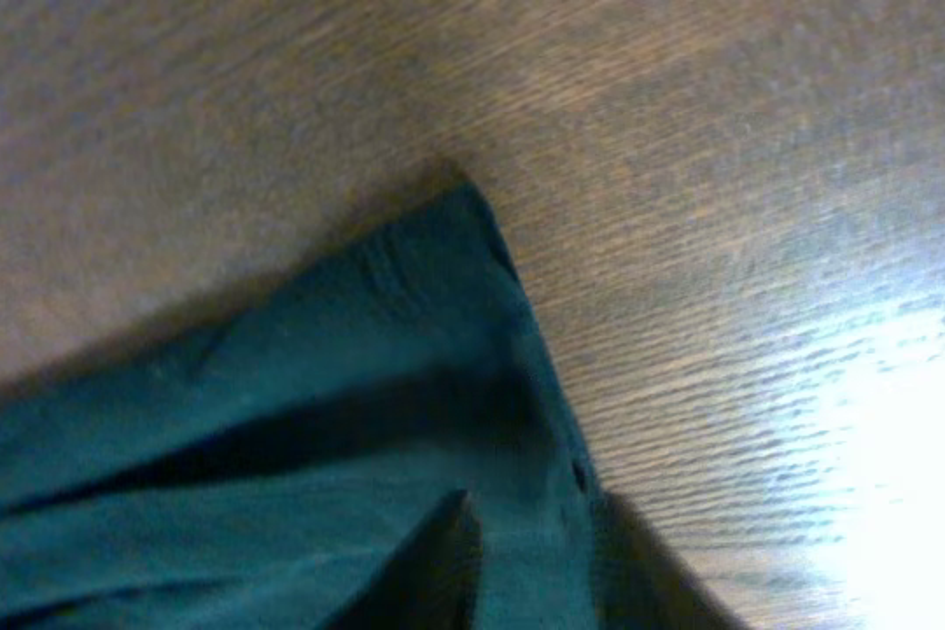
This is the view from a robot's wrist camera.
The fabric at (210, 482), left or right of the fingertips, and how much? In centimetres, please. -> 9.5 to the left
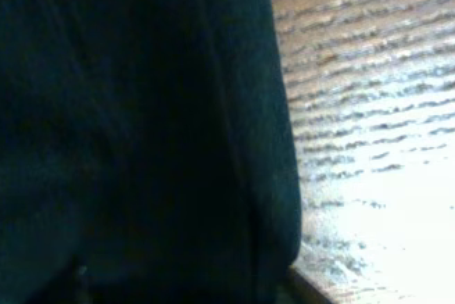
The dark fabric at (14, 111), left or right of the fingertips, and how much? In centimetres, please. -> 3.1 to the left
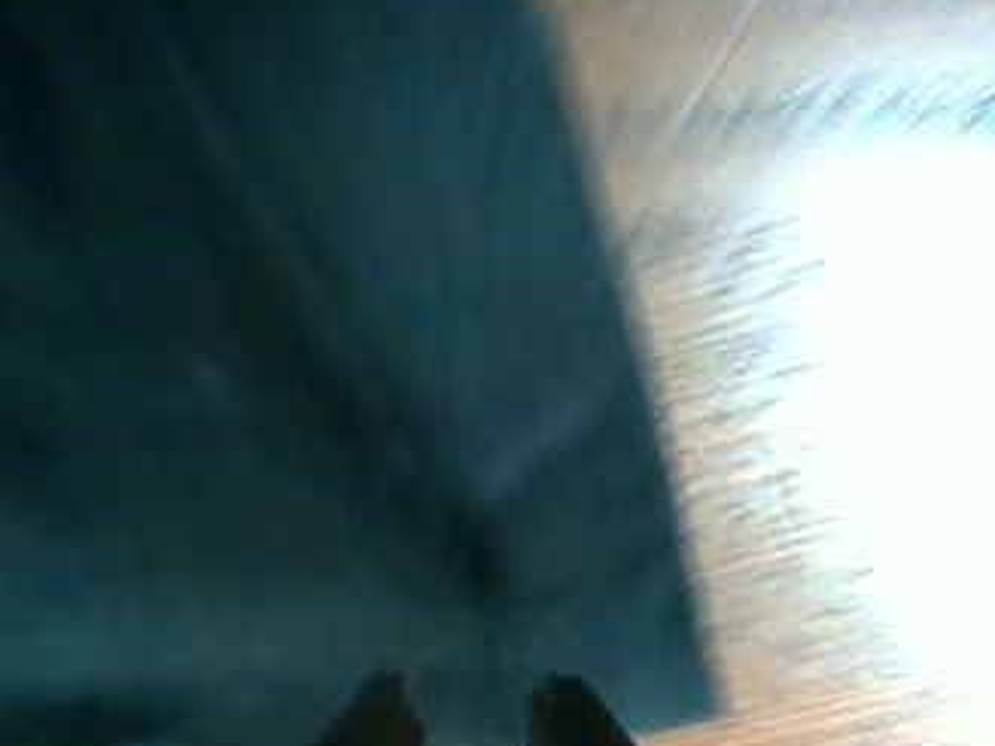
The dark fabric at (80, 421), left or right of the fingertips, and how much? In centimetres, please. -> 3.8 to the left
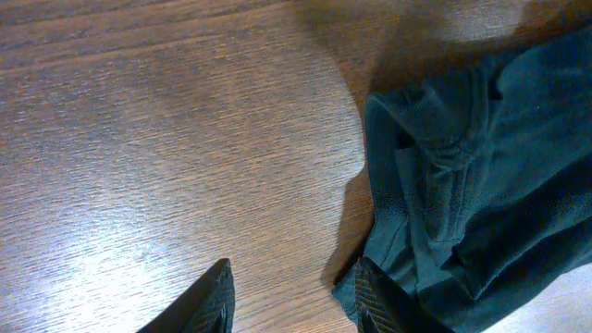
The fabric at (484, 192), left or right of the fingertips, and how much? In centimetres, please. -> 9.6 to the right
